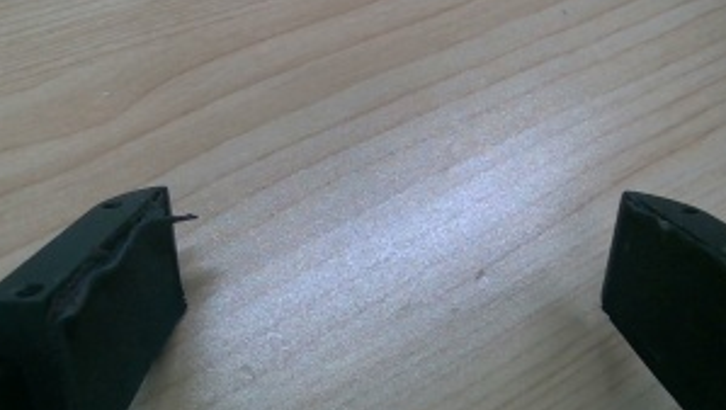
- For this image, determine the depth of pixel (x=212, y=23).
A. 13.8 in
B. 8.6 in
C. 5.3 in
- C.
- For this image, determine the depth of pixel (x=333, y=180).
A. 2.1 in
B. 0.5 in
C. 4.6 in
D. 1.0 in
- C.
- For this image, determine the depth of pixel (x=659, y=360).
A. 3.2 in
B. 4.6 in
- A.
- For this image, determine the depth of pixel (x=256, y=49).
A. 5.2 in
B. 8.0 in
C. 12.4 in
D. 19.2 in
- A.
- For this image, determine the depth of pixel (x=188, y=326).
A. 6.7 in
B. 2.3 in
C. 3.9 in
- C.
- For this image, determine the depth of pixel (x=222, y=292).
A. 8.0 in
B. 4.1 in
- B.
